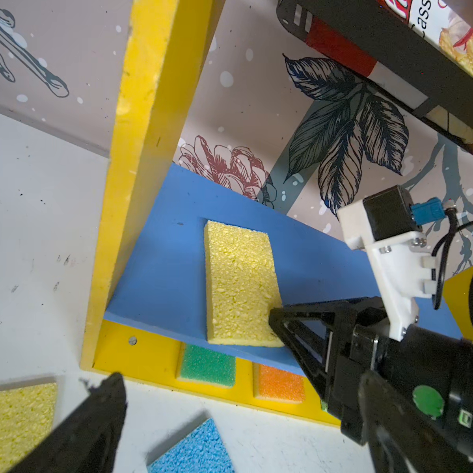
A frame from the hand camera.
Horizontally, the gripper falls on this side of the blue board at pixel column 157, row 302 in the photo: right
In image terms, to be aligned with the gripper, the orange sponge at pixel column 278, row 385 must travel to the left.
The move from the green sponge at pixel column 204, row 365 to the blue board at pixel column 157, row 302 in camera left/right, up/down and forward/back is 0.03 metres to the left, 0.10 metres up and 0.10 metres back.
Moving the orange sponge at pixel column 278, row 385 over to the blue sponge at pixel column 199, row 454 requires a horizontal shift in the frame to the left.
Vertical direction in the photo, the yellow sponge at pixel column 241, row 278 to the orange sponge at pixel column 278, row 385: down.
The blue sponge at pixel column 199, row 454 is the target; the vertical direction the blue board at pixel column 157, row 302 needs to travel in the image is down.
